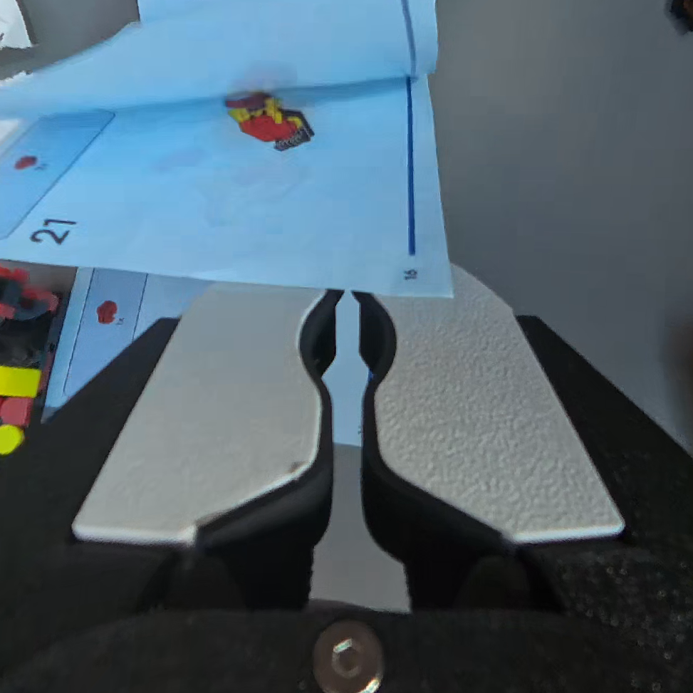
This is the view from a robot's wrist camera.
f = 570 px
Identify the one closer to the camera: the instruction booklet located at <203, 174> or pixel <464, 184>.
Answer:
The instruction booklet located at <203, 174>
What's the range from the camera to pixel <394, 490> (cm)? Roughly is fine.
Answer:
Roughly 7 cm
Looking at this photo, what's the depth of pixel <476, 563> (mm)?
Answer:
Roughly 65 mm
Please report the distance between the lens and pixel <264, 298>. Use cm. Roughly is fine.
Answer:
Roughly 10 cm
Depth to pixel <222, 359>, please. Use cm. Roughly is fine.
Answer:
Roughly 9 cm
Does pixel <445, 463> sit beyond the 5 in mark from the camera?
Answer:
No
